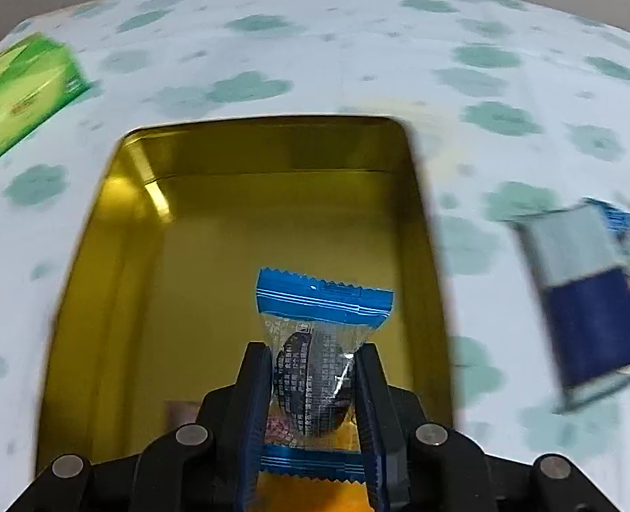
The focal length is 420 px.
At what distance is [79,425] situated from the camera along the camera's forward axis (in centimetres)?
16.9

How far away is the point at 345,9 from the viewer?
0.395 meters

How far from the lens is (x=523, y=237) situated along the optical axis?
23.9cm

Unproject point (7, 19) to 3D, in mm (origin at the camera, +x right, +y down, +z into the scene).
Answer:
(-1101, -839, 997)

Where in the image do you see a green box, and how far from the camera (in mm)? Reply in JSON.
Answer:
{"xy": [15, 99], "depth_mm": 281}

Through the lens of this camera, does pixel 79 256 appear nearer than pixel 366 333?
No

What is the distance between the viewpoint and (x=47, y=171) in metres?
0.283

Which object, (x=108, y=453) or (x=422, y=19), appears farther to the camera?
(x=422, y=19)

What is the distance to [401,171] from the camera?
9.41 inches

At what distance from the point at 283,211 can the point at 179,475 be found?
19.9 centimetres

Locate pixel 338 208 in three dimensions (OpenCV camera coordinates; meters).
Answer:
(0.014, -0.029, 0.252)

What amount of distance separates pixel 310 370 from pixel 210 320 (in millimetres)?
116

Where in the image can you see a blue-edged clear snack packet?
[322,325]

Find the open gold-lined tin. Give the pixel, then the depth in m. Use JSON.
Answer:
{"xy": [127, 264], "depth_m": 0.231}

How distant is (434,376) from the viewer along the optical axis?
0.585ft

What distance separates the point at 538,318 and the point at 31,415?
0.973 feet

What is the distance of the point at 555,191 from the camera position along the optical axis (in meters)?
0.259

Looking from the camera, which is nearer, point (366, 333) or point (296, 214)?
point (366, 333)

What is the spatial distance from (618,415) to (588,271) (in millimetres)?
87

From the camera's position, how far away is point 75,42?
40.0cm
